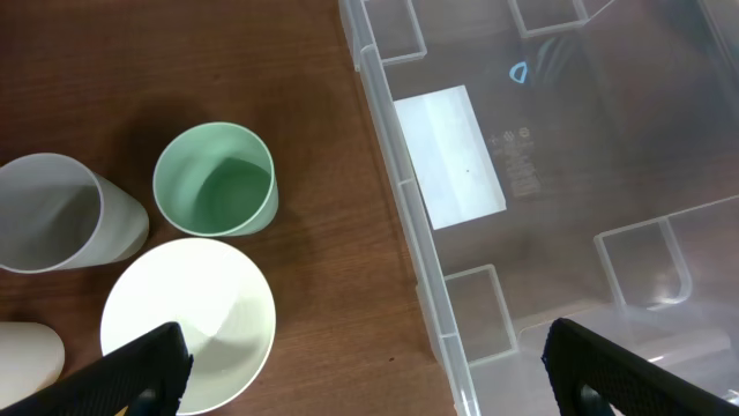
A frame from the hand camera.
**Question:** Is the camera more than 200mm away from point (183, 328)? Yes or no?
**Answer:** yes

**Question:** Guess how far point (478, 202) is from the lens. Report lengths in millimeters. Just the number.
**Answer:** 337

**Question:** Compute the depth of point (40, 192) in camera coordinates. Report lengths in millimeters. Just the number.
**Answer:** 266

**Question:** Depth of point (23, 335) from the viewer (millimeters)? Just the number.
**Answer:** 263

